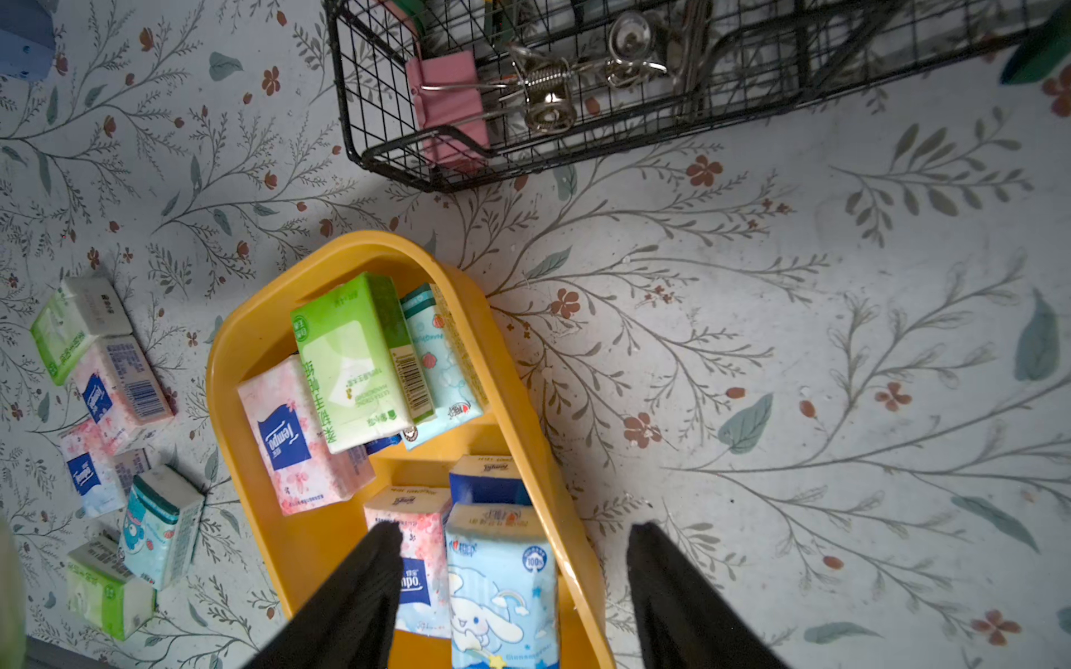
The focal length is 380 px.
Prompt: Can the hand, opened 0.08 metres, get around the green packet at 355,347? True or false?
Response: True

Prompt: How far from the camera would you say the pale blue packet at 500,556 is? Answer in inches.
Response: Looks like 6.7 inches.

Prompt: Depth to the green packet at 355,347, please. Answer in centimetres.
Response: That's 18.4 centimetres.

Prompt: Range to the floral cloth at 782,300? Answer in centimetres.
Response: Around 18.3 centimetres.

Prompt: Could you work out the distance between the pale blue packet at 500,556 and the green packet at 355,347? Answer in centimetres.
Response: roughly 11.4 centimetres

